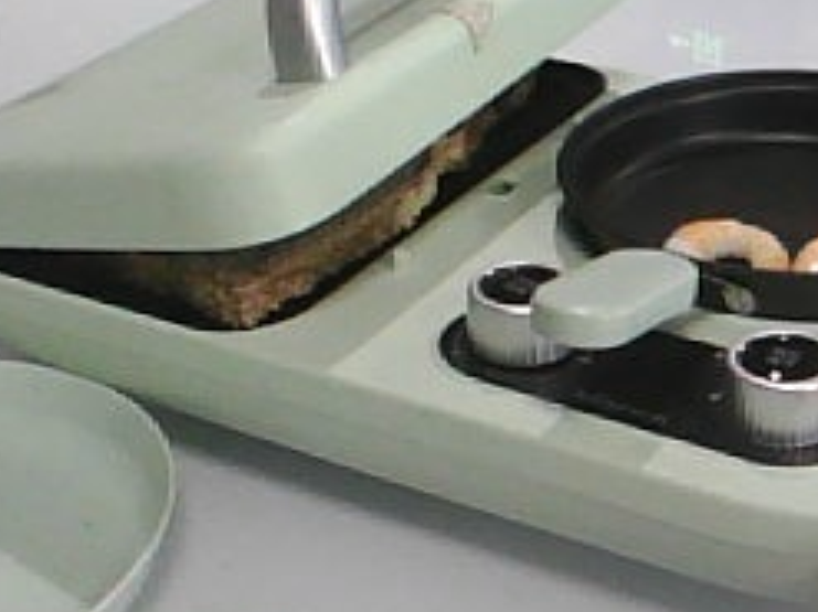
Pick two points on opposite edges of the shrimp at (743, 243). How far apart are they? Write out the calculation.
True size ≈ 3.7 cm
Edges: (672, 233), (783, 250)
Apparent size = sqrt((783 - 672)^2 + (250 - 233)^2) = 112 px
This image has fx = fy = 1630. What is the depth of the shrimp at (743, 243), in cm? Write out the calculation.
Distance from the camera = focal length * true size / apparent size = 1630 * 3.7 / 112 = 53.8 cm
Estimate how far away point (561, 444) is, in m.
0.446
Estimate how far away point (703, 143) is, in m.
0.611
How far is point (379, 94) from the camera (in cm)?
49.6
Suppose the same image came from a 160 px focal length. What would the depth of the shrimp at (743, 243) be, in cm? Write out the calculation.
Distance from the camera = focal length * true size / apparent size = 160 * 3.7 / 112 = 5.3 cm
